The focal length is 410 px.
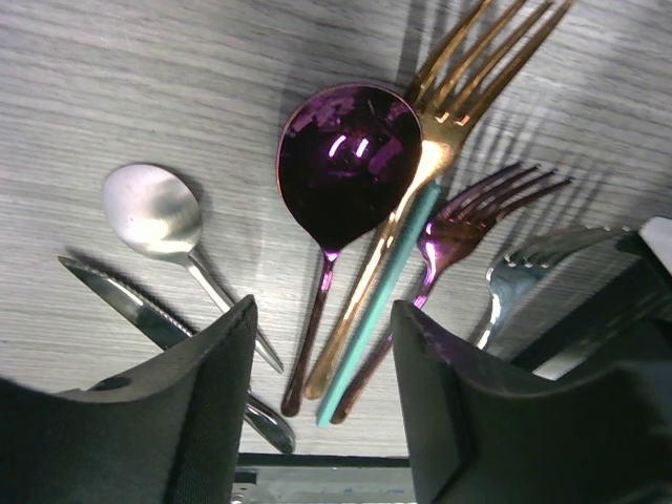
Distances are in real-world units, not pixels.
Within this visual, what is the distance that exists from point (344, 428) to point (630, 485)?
0.264m

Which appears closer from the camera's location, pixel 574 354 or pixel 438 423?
pixel 438 423

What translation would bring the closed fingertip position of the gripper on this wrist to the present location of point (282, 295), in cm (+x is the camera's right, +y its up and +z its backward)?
(-1.9, 0.2, -1.8)

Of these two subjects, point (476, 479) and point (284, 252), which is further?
point (284, 252)

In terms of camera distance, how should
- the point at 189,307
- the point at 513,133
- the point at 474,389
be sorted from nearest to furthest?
1. the point at 474,389
2. the point at 513,133
3. the point at 189,307

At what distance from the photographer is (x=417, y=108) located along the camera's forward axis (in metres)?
0.111

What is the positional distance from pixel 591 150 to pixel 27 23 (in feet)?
0.496

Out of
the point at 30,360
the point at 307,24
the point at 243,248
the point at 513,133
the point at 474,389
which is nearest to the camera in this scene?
the point at 474,389

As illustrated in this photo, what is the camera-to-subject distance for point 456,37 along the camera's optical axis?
0.098m

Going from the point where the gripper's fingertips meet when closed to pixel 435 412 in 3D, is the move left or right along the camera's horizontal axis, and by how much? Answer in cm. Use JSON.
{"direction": "right", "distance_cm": 2.5}

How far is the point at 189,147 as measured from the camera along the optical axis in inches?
4.54

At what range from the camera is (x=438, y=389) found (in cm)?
8.7

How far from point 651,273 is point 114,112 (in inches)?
7.58

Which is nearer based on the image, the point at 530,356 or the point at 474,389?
the point at 474,389

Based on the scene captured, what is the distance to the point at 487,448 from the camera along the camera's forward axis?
0.061m

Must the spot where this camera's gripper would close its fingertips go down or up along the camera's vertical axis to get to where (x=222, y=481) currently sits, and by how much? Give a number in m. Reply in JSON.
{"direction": "down", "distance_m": 0.035}

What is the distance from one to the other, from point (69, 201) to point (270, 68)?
7.6 cm

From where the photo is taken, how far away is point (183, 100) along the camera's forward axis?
0.105 meters

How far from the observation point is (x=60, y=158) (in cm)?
11.5

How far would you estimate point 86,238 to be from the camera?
138 millimetres

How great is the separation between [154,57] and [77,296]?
0.107 metres

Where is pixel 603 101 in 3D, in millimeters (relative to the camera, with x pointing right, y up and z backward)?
(74, 42, -113)

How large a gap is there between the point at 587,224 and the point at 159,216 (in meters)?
0.148

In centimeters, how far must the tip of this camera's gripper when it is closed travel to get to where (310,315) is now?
3.0

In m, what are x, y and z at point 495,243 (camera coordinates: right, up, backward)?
(0.059, 0.004, -0.153)

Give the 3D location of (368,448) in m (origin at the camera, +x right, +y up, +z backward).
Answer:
(0.024, -0.149, -0.314)

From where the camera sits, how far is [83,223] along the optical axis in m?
0.133
